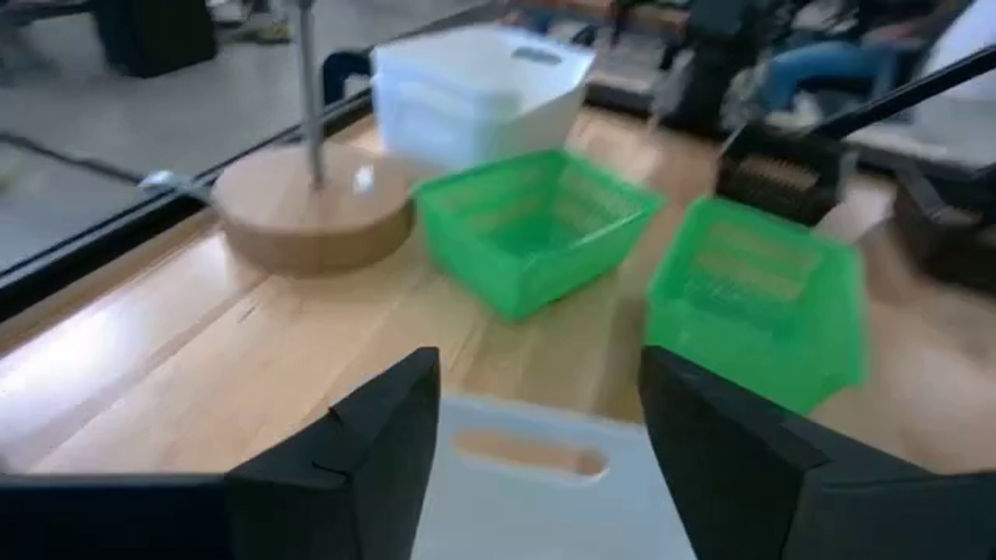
**Question:** left or right: which way does the green basket @ 534,220 go to reach the black basket @ 780,162?
**Answer:** right

**Question:** With the white basket @ 478,84 as the goal, is the required motion of the black basket @ 780,162 to the left or to the right in the image?
**Answer:** left

**Question:** To head to the white basket @ 478,84, should the green basket @ 534,220 move down or up in the image?
**Answer:** up

**Question:** Is the green basket @ 534,220 narrow enough for a 3.5 inches grip?
**Answer:** no

